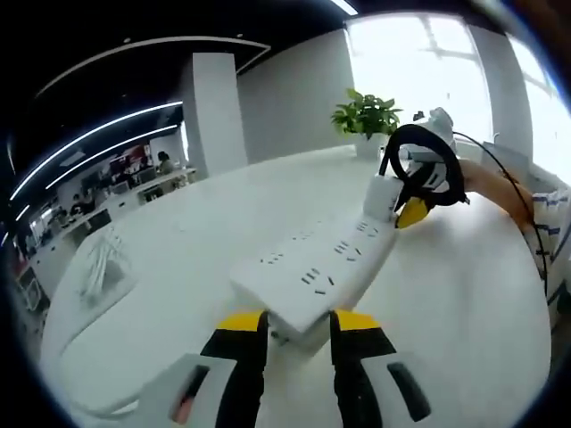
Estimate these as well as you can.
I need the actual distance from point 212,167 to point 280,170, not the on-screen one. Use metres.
2.02 m

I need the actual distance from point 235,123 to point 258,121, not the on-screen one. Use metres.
0.77 m

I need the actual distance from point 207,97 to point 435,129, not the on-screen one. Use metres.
2.72 m

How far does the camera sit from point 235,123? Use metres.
2.36 m

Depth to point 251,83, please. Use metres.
2.69 m

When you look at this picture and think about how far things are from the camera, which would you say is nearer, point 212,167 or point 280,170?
point 280,170

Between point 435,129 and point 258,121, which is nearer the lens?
point 435,129

